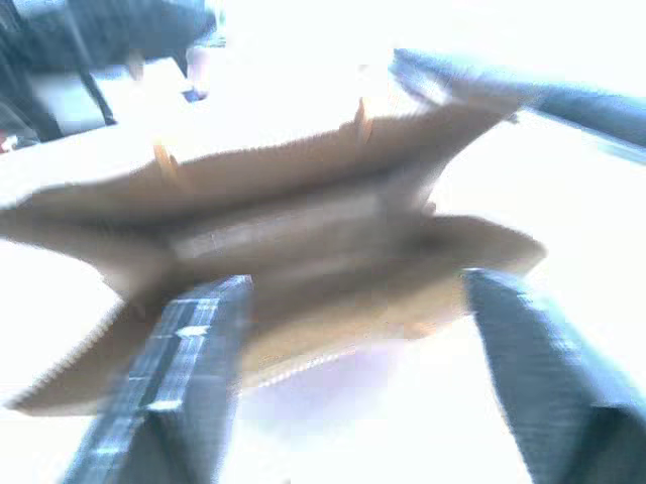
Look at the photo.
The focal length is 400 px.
I want to know how far pixel (507, 322) is from the camera. Answer in millimeters. Return JSON.
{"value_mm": 81}
Report the depth value at pixel (583, 417). Answer in millimeters. Return JSON.
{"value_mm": 60}
Is pixel (520, 301) farther from the camera than pixel (150, 433)? Return JSON.
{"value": true}
Based on this photo, what's the distance between pixel (520, 301) and pixel (228, 384) in millimeters? Return JSON.
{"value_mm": 59}
Quick one: depth of pixel (154, 337) in millimeters? Return JSON.
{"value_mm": 67}
What distance separates pixel (228, 384) from the camera in millimeters? Return JSON.
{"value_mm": 77}
